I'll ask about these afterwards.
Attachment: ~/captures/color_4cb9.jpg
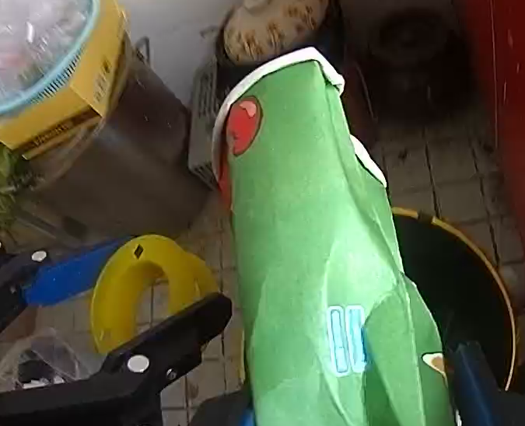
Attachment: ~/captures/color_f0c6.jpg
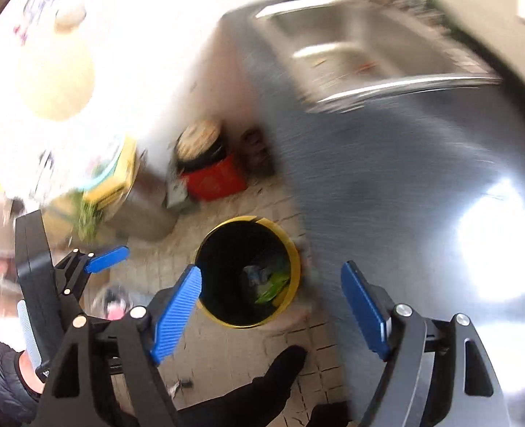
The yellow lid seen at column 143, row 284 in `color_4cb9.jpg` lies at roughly 0.212m from the camera.
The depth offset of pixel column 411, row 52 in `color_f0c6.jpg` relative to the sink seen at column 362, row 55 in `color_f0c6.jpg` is -0.166m.
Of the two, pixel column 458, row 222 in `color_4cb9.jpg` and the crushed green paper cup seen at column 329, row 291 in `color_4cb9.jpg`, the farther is pixel column 458, row 222 in `color_4cb9.jpg`.
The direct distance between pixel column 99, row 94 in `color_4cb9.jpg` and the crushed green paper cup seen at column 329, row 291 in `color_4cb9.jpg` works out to 0.844m.
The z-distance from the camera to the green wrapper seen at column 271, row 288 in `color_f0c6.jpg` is 0.617m.
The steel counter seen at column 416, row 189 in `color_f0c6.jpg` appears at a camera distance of 0.171m.
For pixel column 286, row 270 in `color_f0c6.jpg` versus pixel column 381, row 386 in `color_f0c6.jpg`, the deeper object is pixel column 286, row 270 in `color_f0c6.jpg`.
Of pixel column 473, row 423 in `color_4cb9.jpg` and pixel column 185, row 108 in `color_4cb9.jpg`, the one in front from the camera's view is pixel column 473, row 423 in `color_4cb9.jpg`.
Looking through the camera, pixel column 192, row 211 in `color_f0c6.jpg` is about 1.165m away.
